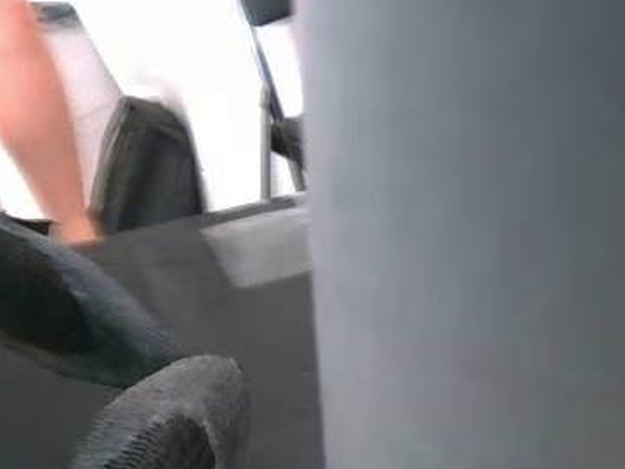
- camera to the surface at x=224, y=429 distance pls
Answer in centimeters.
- It's roughly 8.1 cm from the lens.
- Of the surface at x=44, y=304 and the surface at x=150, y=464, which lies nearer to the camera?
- I'd say the surface at x=150, y=464.
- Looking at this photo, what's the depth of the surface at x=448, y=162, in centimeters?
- I'd estimate 4.7 cm.
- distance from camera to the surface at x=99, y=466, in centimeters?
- The camera is 6.5 cm from the surface at x=99, y=466.
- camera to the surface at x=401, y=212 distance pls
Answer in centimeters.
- Roughly 5.1 cm.
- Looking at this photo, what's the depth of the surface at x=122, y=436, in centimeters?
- The camera is 6.9 cm from the surface at x=122, y=436.
